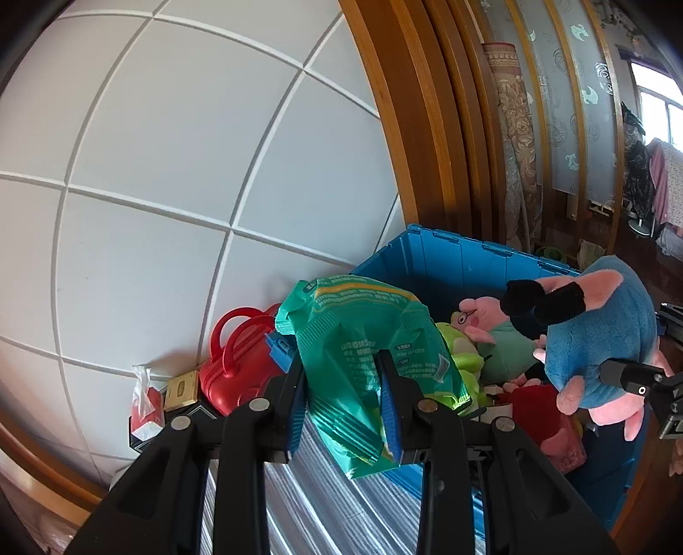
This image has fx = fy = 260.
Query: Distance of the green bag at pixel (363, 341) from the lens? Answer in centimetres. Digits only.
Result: 10.7
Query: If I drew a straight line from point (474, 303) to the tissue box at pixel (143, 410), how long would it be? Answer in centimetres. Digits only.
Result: 74.0
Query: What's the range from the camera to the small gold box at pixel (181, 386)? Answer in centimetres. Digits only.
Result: 53.1
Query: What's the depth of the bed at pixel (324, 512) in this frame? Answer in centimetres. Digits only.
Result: 39.5
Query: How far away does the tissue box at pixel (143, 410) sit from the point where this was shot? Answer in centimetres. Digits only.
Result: 42.6
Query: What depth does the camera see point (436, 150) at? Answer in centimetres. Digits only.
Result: 60.8
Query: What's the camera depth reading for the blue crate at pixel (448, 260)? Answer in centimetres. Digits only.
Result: 53.4
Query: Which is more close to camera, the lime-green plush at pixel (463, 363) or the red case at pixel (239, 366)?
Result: lime-green plush
